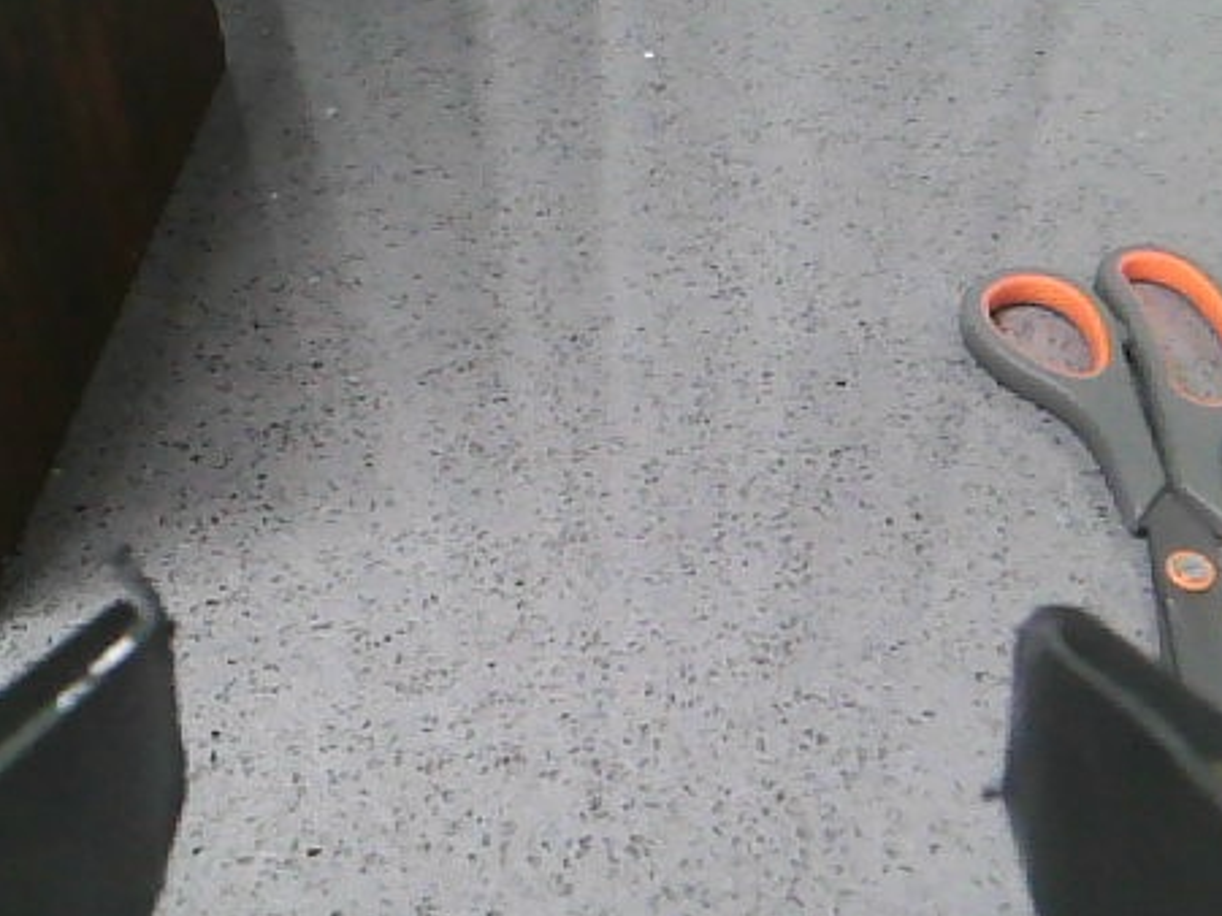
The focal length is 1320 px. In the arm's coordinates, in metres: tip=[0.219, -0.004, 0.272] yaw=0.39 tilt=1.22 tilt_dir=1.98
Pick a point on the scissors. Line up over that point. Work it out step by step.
Scissors: at (1144, 432)
Where the gripper would land: below the image
Gap right in the image ≈ 0.128 m
Gap up in the image ≈ 0.168 m
Image right, in the arm's axes = (cos(yaw), sin(yaw)) = (cos(0.39), sin(0.39)) = (0.925, 0.380)
Image up, in the arm's axes = (-sin(yaw), cos(yaw)) = (-0.380, 0.925)
Move = gap right × image right + gap up × image up = 0.128 × (0.925, 0.380) + 0.168 × (-0.380, 0.925) = (0.055, 0.204) m
Goal = tip + move = (0.219, -0.004) + (0.055, 0.204) = (0.274, 0.200) m
Length of the move = √(0.055² + 0.204²) = 0.211 m
Lined up already (within 0.02 m)? 0.211 ≥ 0.02, so no
